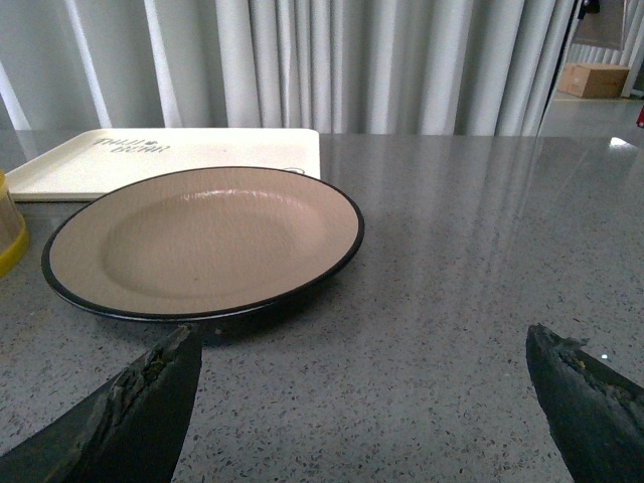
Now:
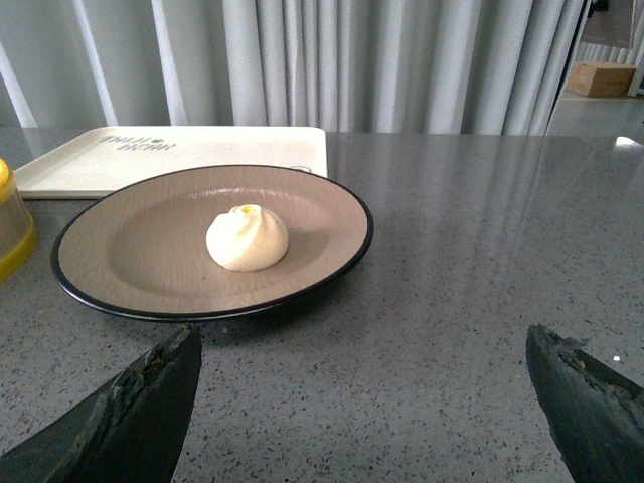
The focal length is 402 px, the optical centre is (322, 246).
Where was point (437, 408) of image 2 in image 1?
[426, 406]
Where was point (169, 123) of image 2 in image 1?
[163, 125]
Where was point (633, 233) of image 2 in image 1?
[623, 233]
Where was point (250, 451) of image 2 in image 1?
[240, 450]
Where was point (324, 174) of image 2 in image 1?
[317, 175]
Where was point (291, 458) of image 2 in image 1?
[280, 457]
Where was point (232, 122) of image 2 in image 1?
[227, 124]
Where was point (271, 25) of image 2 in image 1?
[264, 27]
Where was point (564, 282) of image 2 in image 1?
[553, 281]
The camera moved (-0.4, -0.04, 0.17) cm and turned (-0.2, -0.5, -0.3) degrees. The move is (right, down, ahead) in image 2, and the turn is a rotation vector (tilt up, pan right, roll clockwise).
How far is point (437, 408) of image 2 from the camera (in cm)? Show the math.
In image 1: (426, 406)
Lens distortion: small
Without the rotation = (426, 406) rotated by (0.2, 0.5, 0.3) degrees = (429, 405)
Parallax in x = 429 - 437 = -8 px, too small to triangulate
Estimated depth: about 21.5 cm
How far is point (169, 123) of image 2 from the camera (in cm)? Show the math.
In image 1: (163, 125)
Lens distortion: small
Without the rotation = (163, 125) rotated by (0.2, 0.5, 0.3) degrees = (168, 123)
Parallax in x = 168 - 169 = -1 px, too small to triangulate
Estimated depth: about 73.8 cm
